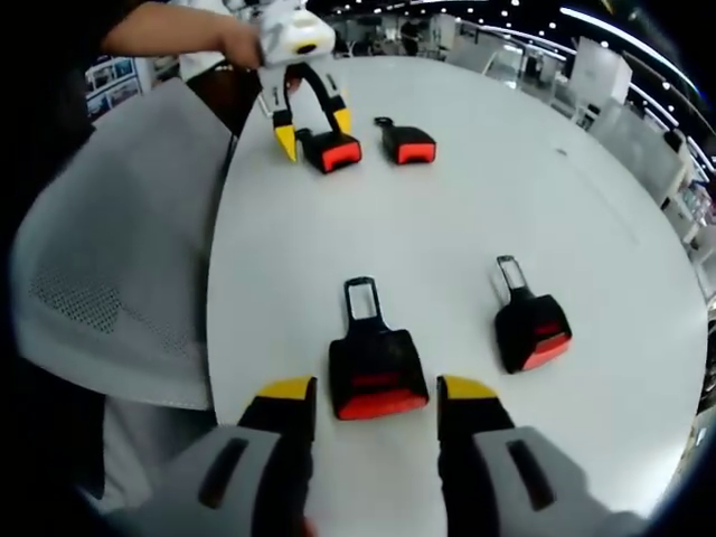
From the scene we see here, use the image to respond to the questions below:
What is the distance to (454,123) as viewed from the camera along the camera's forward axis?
32.9 centimetres

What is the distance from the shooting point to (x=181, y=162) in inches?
7.91

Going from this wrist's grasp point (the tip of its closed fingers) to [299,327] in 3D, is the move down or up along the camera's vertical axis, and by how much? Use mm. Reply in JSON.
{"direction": "up", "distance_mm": 26}

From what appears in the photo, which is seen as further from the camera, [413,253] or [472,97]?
[472,97]

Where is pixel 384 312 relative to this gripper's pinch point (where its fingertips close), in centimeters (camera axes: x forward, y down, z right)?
(2.9, -3.6, 0.8)

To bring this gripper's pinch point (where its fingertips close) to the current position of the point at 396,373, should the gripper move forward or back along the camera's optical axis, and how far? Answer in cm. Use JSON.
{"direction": "back", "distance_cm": 1.9}

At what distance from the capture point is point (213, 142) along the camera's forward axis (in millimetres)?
276

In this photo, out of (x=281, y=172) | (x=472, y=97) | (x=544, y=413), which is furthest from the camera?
(x=472, y=97)

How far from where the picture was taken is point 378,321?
14.0 centimetres

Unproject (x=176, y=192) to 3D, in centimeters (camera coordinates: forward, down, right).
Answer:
(18.6, -8.9, -20.8)

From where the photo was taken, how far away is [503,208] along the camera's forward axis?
0.208 meters

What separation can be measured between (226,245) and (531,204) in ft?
1.064

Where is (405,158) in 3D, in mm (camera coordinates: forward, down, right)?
(235, -127, 43)

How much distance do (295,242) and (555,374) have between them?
0.758ft

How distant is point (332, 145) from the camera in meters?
0.218

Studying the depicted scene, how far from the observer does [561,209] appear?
21.3cm

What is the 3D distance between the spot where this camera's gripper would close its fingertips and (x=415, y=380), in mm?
30

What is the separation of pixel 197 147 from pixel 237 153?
0.233 ft

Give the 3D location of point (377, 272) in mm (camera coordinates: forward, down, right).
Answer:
(171, -1, 8)

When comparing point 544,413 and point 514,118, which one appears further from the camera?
point 514,118

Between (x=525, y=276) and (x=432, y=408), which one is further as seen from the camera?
(x=525, y=276)

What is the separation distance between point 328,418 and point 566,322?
0.163 m

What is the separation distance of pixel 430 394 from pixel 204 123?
0.452 metres

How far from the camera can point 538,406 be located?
110 millimetres

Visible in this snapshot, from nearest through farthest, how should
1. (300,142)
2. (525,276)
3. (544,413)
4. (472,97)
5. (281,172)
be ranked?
(544,413) → (525,276) → (281,172) → (300,142) → (472,97)

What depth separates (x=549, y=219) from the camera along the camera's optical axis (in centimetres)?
20.2
